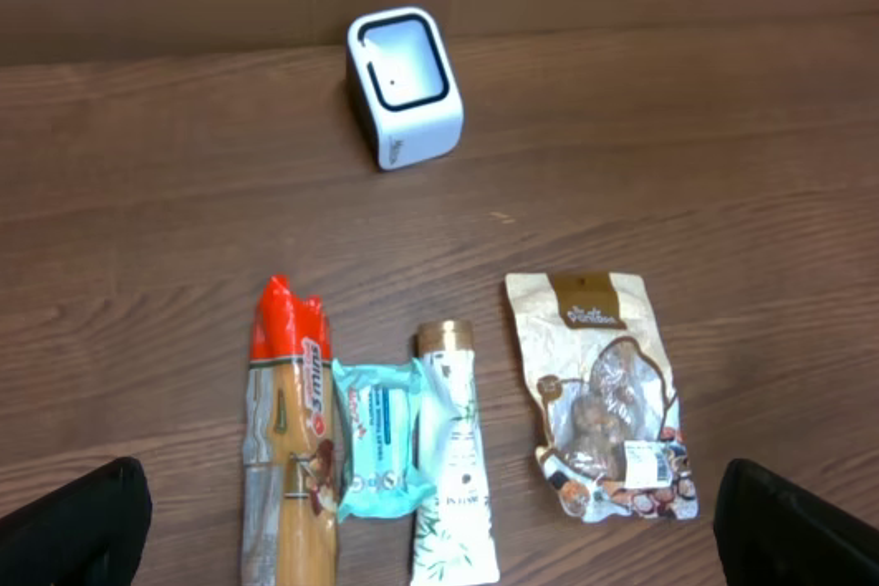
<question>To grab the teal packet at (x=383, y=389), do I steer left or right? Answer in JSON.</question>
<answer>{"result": "left"}</answer>
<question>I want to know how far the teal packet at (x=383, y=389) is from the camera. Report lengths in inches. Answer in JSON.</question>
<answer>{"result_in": 17.5}</answer>
